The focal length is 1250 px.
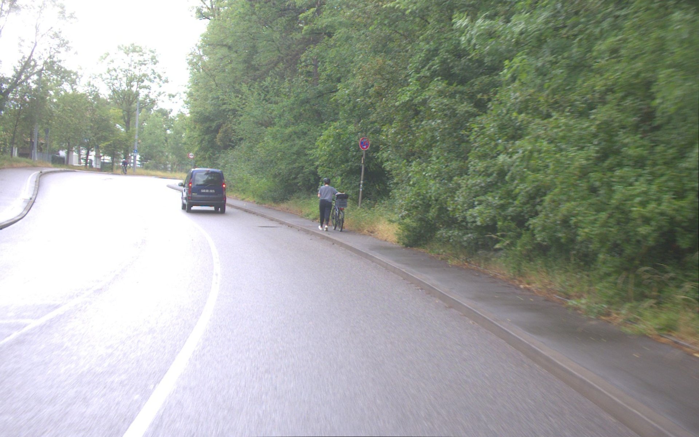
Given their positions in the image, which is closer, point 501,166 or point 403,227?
point 501,166

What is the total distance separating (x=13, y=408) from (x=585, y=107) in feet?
31.1

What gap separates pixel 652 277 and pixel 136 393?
7154mm

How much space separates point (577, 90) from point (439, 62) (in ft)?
30.7

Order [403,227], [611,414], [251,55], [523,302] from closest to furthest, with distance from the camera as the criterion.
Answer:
[611,414] → [523,302] → [403,227] → [251,55]

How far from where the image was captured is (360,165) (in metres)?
41.6

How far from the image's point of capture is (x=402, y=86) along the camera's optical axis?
26906mm

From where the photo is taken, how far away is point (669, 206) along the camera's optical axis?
12333 millimetres

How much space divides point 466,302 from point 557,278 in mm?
2131

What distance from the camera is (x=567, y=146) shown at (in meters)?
16.7

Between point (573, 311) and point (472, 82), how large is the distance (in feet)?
37.9

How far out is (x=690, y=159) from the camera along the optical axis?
13.8 meters

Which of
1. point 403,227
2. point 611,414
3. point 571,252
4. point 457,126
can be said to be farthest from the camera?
point 403,227

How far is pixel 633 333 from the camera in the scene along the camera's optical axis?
40.9ft

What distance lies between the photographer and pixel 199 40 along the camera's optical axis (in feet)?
232

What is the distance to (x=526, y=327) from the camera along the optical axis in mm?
12731

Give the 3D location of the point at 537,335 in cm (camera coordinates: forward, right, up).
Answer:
(1210, 185, -117)

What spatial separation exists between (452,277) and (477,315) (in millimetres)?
4486

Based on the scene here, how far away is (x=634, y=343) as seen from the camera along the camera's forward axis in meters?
11.6

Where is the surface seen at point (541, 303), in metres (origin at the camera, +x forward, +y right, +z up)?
(15.59, 2.42, -1.10)

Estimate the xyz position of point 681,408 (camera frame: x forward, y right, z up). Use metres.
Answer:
(8.17, 2.19, -1.26)

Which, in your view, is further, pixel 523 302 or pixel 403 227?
pixel 403 227
